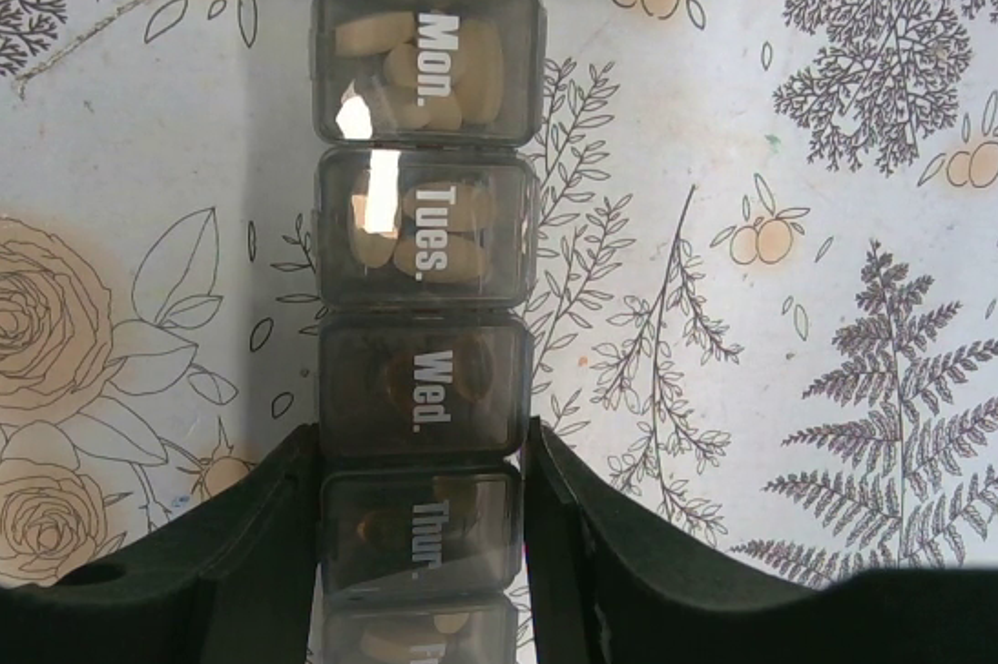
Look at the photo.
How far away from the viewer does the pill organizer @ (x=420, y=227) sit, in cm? 12.4
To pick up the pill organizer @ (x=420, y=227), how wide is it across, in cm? 2.7
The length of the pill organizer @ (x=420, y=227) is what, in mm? 38
